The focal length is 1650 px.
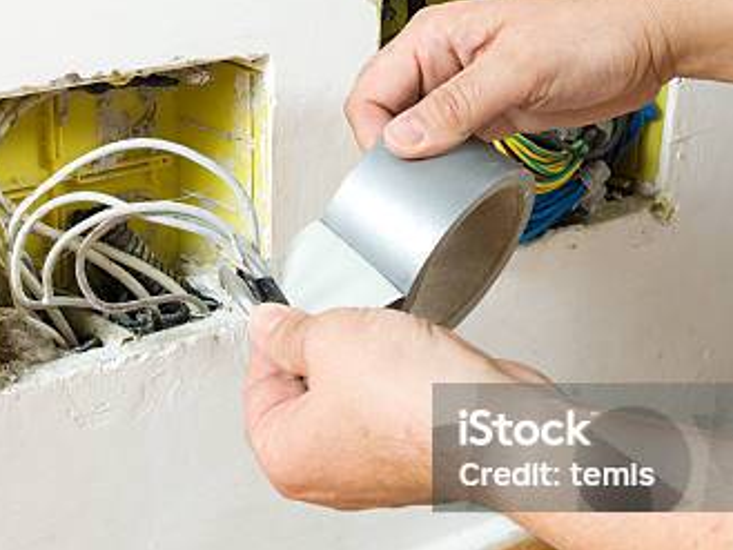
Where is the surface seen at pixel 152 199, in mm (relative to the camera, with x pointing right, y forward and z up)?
(-124, 954, 44)

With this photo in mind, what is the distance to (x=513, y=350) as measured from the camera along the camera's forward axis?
1083mm

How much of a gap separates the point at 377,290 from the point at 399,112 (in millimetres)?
134

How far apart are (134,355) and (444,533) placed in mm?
307

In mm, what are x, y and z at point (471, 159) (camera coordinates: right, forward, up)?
(48, 756, 53)

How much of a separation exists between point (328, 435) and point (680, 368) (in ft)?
1.91

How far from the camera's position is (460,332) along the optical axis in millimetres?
1033

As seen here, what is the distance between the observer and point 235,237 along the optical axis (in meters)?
0.88

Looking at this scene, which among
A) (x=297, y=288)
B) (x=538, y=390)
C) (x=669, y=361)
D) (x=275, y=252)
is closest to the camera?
(x=538, y=390)

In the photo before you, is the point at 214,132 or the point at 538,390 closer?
the point at 538,390

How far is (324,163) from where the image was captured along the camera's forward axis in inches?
36.6

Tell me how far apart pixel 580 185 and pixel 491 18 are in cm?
28

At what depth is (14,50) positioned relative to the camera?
2.52ft

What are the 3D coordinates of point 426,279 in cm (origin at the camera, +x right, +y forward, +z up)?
(3, 77, 0)

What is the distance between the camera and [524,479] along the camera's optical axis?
65 cm

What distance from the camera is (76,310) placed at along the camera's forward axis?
0.91 m

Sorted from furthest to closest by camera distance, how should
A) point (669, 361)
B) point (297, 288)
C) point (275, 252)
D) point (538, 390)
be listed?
1. point (669, 361)
2. point (275, 252)
3. point (297, 288)
4. point (538, 390)

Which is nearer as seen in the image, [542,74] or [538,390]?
[538,390]

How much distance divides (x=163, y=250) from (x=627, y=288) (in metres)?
0.34

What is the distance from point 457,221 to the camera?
732 millimetres

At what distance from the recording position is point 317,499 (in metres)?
0.71

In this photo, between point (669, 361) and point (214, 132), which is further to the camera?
point (669, 361)

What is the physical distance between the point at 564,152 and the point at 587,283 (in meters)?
0.10
